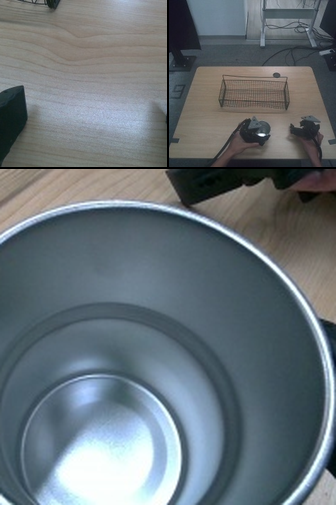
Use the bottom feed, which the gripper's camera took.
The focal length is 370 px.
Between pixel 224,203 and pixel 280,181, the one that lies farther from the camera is pixel 224,203.
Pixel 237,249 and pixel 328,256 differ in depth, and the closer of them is pixel 237,249.
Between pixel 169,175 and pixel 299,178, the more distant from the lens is pixel 169,175.
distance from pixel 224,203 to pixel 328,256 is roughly 6.9cm
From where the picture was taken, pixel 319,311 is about 21.1cm away.
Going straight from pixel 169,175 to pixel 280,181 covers 6.3cm.
